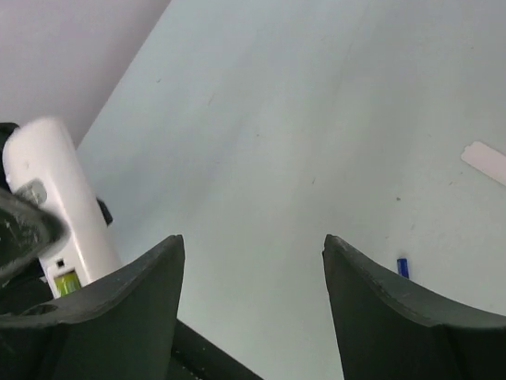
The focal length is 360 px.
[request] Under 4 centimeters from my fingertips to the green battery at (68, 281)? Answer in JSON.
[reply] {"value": false}
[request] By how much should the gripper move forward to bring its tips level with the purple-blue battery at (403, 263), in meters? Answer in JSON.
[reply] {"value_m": 0.11}
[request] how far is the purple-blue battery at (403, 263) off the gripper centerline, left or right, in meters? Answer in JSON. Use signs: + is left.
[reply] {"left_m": -0.16}
